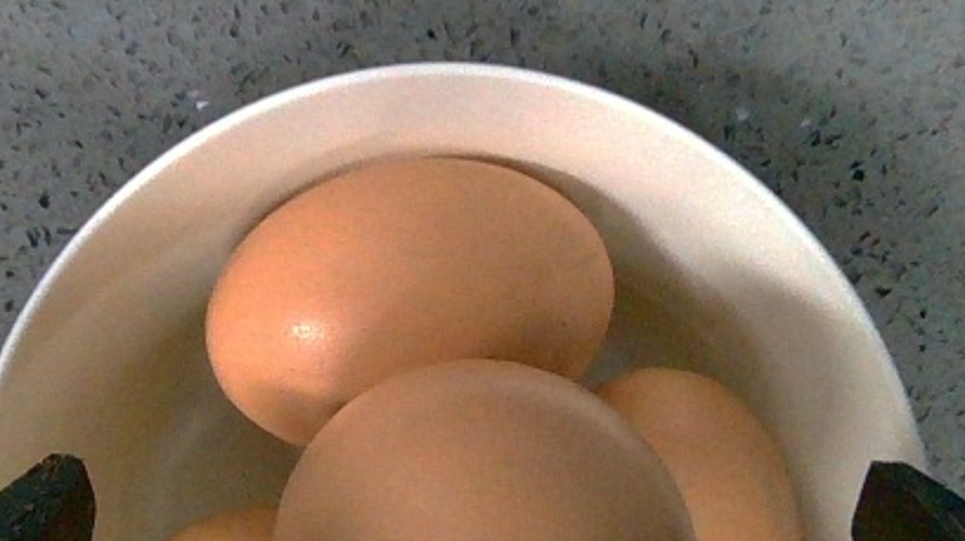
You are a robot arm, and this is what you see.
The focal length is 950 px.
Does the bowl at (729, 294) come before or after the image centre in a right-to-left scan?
before

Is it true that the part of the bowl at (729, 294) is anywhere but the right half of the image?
no

